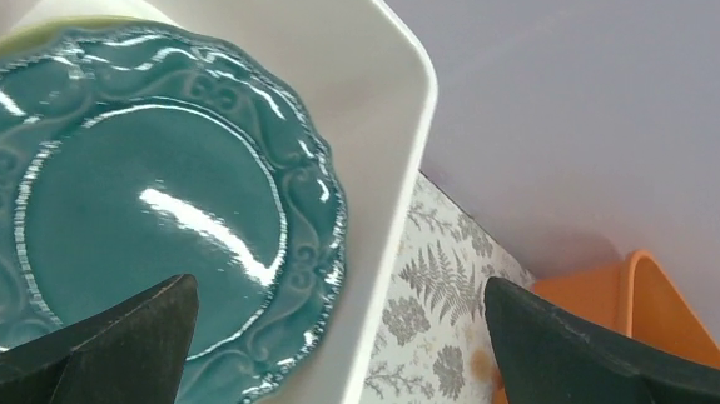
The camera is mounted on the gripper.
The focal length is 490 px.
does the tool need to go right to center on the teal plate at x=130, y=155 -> No.
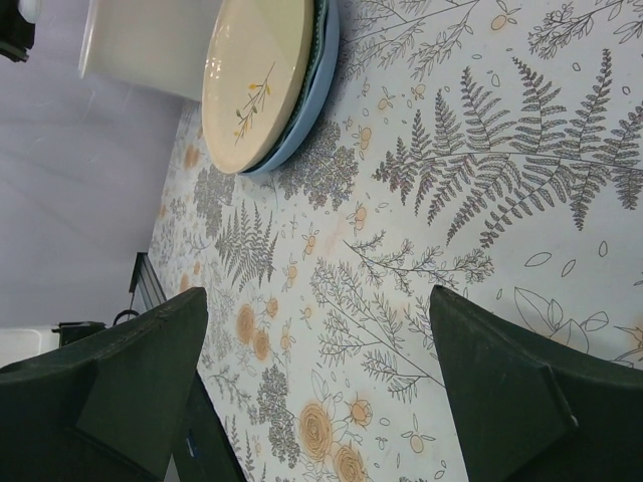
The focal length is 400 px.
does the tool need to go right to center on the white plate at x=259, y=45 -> No.
